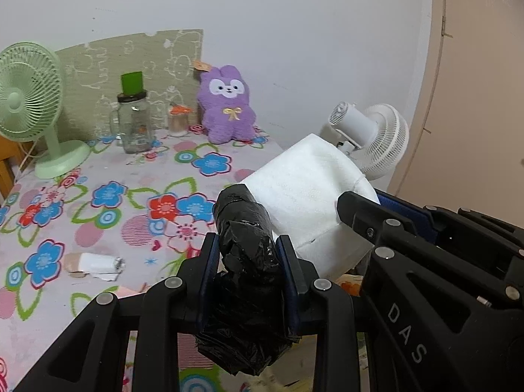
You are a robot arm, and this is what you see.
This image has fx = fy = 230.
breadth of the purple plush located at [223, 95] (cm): 11.6
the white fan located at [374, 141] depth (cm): 65.8
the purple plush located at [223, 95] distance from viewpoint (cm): 53.5
